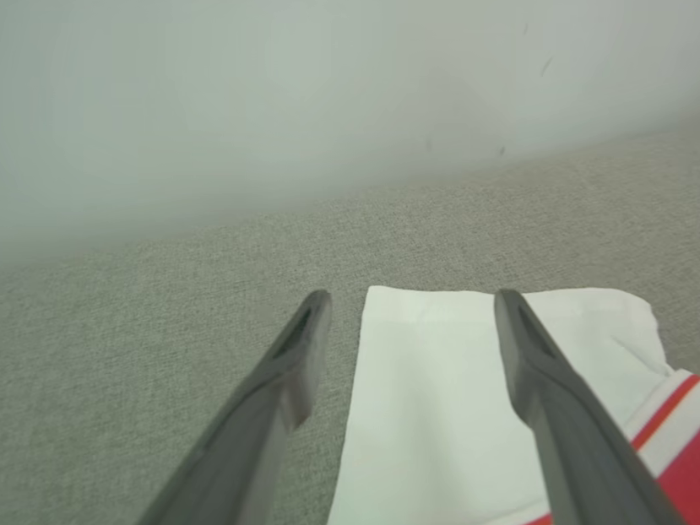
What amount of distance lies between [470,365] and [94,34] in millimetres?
290

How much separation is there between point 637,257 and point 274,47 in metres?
0.266

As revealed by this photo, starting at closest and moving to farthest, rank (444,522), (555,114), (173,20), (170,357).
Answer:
1. (444,522)
2. (170,357)
3. (173,20)
4. (555,114)

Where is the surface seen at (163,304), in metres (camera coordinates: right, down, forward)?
(-0.075, 0.017, 0.178)

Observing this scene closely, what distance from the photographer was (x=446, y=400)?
0.456 ft

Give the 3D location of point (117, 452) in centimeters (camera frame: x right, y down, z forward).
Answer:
(-7.1, 5.8, 13.3)

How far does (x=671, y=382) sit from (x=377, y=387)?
111mm

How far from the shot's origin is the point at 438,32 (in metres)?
0.311

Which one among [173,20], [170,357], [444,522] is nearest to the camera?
[444,522]

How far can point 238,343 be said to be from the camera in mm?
160

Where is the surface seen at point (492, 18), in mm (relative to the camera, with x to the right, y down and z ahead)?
(113, -196, 314)

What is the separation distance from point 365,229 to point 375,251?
0.020m

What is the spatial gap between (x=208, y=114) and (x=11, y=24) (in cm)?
11.6

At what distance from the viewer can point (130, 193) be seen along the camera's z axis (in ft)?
1.120

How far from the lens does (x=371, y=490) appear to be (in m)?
0.121

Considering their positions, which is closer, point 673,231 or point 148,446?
point 148,446

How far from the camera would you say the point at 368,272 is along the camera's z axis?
0.185 meters

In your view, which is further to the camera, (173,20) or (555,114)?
(555,114)

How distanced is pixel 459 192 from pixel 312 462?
0.547 ft

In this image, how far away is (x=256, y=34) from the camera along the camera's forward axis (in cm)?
28.4

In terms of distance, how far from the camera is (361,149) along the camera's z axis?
0.366m

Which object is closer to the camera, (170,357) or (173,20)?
(170,357)

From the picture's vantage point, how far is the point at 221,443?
2.70 inches
